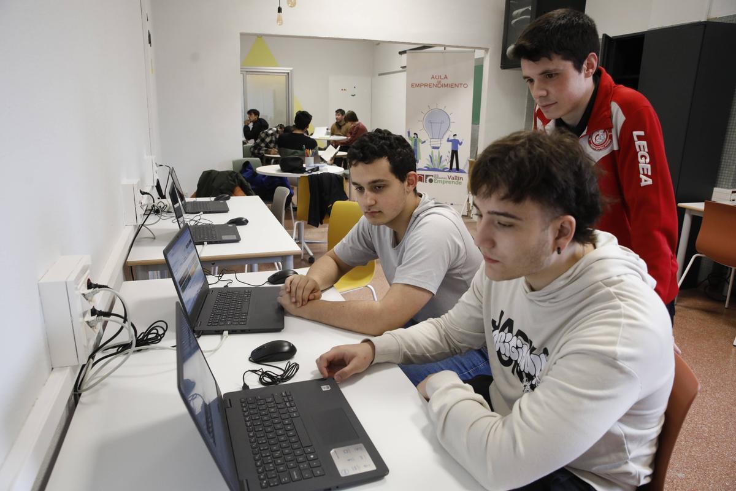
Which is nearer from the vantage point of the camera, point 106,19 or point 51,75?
point 51,75

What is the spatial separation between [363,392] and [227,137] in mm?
4871

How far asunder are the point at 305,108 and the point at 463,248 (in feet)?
32.7

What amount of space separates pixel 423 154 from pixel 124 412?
484 centimetres

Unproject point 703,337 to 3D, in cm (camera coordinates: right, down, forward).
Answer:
(226, 62, 337)

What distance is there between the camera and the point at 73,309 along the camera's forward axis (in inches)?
43.7

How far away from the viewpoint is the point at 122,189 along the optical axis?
93.0 inches

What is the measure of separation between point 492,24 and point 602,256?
602 cm

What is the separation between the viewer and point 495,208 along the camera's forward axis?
96cm

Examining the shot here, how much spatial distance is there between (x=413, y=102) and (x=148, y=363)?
4.71 m

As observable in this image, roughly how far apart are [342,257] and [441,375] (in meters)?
1.02

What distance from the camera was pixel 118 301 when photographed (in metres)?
1.73

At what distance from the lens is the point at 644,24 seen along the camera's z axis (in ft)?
16.4

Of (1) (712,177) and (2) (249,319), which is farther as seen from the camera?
(1) (712,177)

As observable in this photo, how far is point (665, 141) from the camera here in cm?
419

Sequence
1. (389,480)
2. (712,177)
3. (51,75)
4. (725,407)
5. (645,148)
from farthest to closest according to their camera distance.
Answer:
1. (712,177)
2. (725,407)
3. (645,148)
4. (51,75)
5. (389,480)

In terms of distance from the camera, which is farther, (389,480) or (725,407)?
(725,407)

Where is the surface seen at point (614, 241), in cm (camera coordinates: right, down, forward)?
(51, -1, 104)

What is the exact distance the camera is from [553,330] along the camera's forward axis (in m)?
1.02

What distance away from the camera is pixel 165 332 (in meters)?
1.48

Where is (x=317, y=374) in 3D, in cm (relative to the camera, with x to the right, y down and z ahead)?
(-13, 32, 126)

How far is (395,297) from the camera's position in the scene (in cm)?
154

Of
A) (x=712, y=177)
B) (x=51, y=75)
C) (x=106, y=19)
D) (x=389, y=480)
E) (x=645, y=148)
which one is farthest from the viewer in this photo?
(x=712, y=177)
